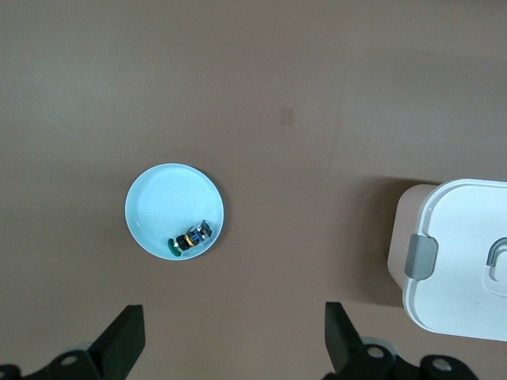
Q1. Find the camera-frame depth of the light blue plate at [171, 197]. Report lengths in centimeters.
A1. Approx. 58 centimeters

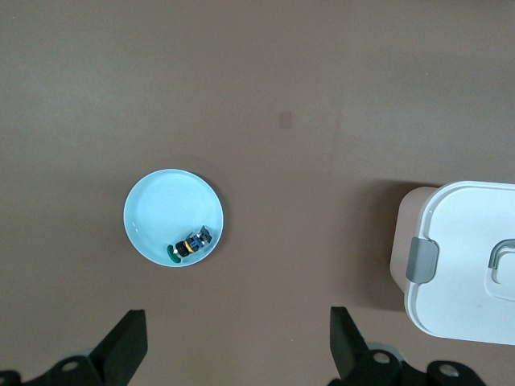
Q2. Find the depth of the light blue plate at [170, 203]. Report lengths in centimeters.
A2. Approx. 59 centimeters

